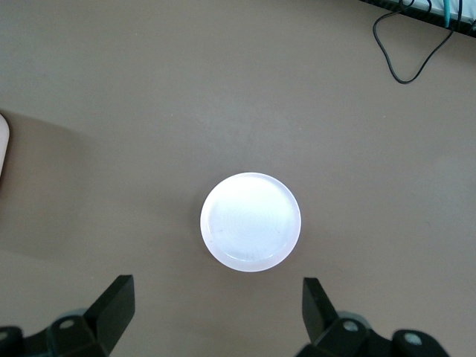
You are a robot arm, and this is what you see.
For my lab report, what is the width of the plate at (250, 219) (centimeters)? Roughly 18.5 cm
